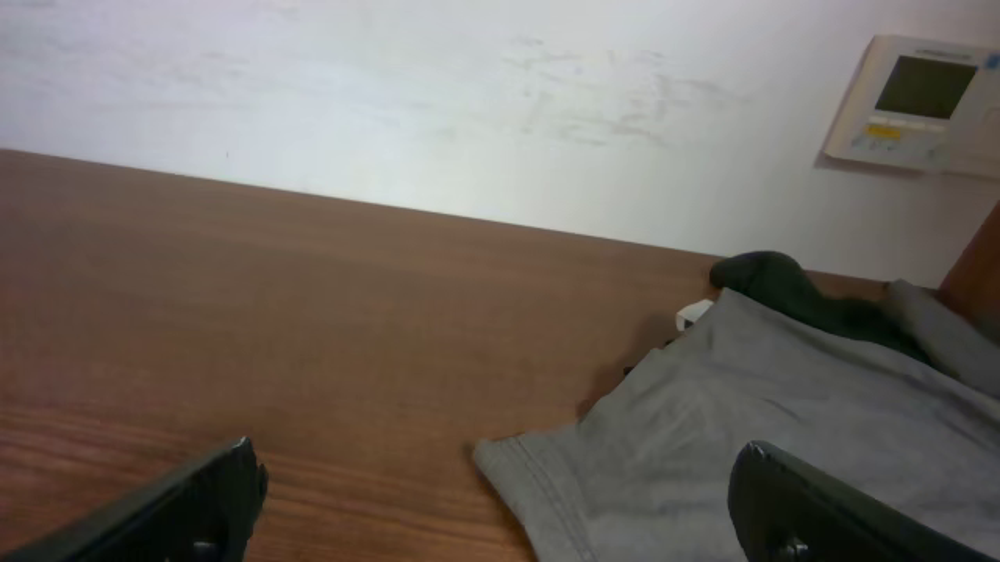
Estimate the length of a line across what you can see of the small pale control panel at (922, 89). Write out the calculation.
Actual size: about 13.0 cm
Opposite edges: (911, 167), (930, 41)
Size in pixels = sqrt((930 - 911)^2 + (167 - 41)^2) = 127 px
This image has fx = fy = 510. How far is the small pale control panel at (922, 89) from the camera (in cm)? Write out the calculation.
Distance = focal length * actual size / size in pixels = 510 * 13.0 / 127 = 52.2 cm
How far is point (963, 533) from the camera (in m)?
0.25
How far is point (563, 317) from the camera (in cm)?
46.4
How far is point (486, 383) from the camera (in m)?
0.37
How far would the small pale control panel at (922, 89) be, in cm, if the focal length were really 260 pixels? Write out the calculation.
Distance = focal length * actual size / size in pixels = 260 * 13.0 / 127 = 26.6 cm
